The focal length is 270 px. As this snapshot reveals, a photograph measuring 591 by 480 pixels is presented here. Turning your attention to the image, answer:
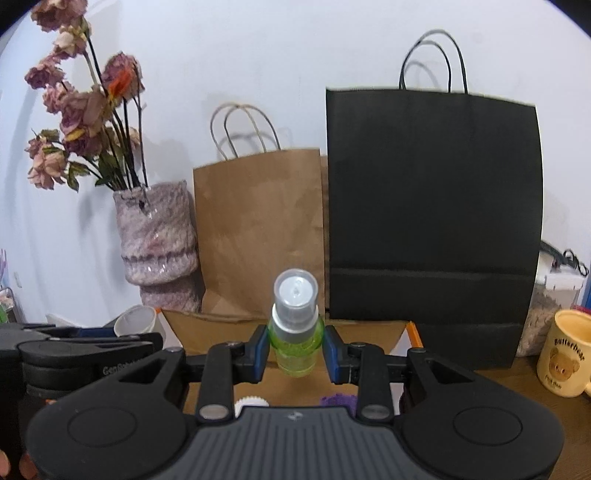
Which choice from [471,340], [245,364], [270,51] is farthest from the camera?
[270,51]

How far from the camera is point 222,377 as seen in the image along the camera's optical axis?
0.073 meters

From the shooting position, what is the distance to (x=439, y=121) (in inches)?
8.88

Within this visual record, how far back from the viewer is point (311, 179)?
33.4cm

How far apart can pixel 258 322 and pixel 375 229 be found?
172mm

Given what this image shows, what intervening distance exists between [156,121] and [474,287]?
575mm

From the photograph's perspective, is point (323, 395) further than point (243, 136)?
No

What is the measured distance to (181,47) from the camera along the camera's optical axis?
35.9 cm

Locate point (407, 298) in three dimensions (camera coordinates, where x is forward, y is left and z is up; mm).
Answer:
(285, -123, -34)

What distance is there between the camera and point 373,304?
0.297 m

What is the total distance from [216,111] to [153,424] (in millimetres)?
458

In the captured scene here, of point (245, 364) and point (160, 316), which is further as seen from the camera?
point (160, 316)

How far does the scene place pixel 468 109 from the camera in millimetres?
210

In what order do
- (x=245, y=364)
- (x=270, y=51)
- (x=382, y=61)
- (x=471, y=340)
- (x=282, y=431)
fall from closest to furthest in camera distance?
(x=282, y=431) → (x=245, y=364) → (x=471, y=340) → (x=382, y=61) → (x=270, y=51)

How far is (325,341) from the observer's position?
4.84 inches

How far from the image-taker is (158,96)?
0.401 metres

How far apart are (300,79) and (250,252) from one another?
0.885 ft

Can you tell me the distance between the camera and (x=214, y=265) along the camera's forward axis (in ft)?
1.341

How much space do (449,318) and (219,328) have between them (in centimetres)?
28.2

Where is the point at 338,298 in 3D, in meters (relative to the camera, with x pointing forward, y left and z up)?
(0.306, -0.047, -0.036)

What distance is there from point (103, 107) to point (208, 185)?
20.2cm

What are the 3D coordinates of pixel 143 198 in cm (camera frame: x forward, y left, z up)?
(33.1, 21.2, 9.5)

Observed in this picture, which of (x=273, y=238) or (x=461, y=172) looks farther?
(x=273, y=238)
